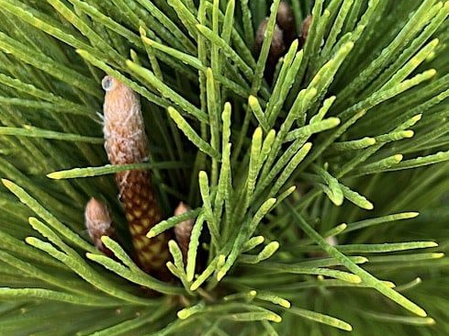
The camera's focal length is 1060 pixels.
[request] What width must the gripper clear to close on the brown pine candle seen at (133, 180)? I need it in centimeters.
[reply] Approximately 0.7 centimeters
[request] What is the length of the brown pine candle seen at (133, 180) at its widest or tallest, whichever is longer? I need it in centimeters.
[reply] Approximately 4.5 centimeters
